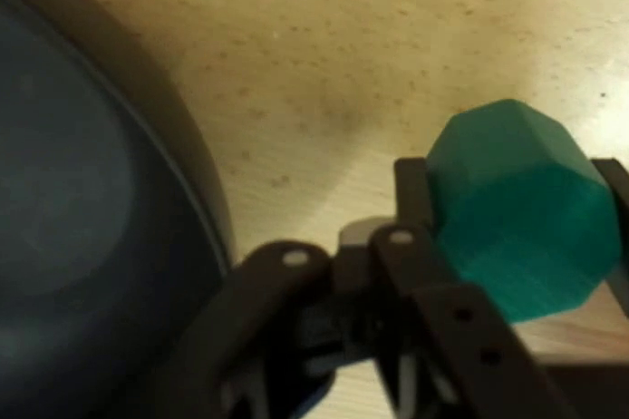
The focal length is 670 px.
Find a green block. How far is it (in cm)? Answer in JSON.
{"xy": [524, 241], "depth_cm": 13.8}
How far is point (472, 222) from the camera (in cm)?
13.7
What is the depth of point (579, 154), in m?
0.151
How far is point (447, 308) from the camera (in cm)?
9.4
